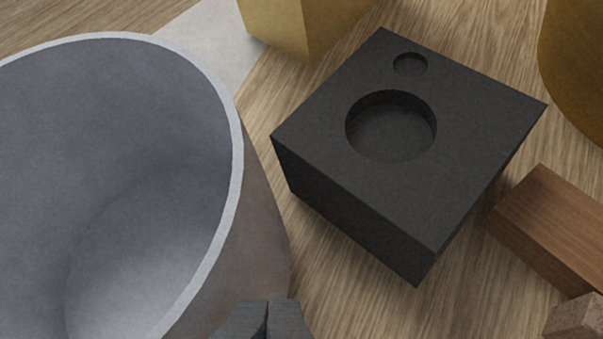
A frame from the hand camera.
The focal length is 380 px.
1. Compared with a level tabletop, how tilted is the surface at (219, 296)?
approximately 90°
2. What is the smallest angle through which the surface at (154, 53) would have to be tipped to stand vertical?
approximately 0°
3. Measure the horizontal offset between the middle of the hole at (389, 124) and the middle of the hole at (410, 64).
approximately 4.3 cm
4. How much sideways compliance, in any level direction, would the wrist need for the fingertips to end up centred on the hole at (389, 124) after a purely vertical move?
approximately 11.3 cm
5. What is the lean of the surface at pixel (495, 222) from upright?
approximately 0°
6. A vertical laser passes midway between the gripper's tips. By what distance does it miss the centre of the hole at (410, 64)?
approximately 15.6 cm
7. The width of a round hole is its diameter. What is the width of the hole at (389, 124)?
approximately 4.7 cm
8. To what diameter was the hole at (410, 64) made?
approximately 1.9 cm
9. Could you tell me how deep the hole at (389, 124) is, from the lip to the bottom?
approximately 1.3 cm
